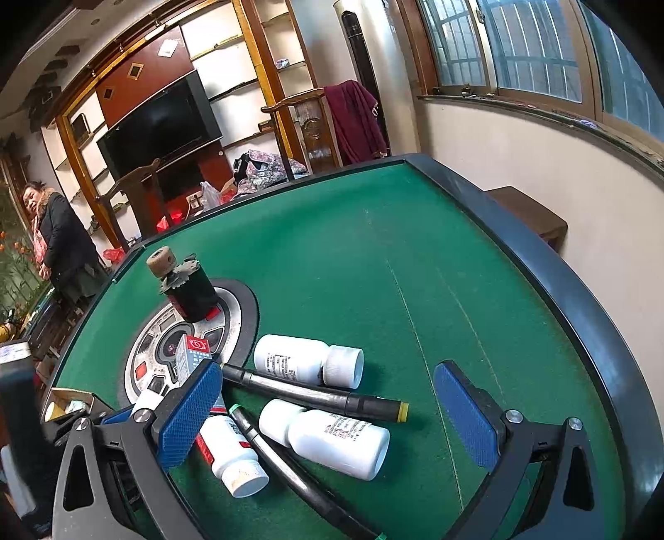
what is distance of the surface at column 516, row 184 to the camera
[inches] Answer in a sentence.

The range from the camera to the surface at column 516, row 184 is 35.0 inches.

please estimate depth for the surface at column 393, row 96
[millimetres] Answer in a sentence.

The z-distance from the camera to the surface at column 393, row 96 is 1339 millimetres.

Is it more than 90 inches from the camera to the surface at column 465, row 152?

No.

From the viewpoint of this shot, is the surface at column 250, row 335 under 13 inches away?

Yes.

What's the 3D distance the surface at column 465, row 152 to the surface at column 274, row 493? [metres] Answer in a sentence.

A straight line from the surface at column 465, row 152 to the surface at column 274, row 493 would be 1.691 metres long.

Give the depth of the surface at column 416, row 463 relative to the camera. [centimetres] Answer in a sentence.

The camera is separated from the surface at column 416, row 463 by 12.5 centimetres.

